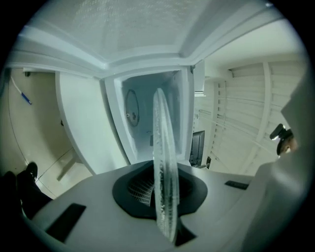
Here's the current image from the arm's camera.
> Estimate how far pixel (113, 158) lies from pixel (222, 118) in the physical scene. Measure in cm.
308.6
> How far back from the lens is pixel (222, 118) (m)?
2.143
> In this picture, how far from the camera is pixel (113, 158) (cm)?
20.5
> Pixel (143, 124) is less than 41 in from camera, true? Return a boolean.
true
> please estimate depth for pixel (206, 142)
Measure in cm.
308.1
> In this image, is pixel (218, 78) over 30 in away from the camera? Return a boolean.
true
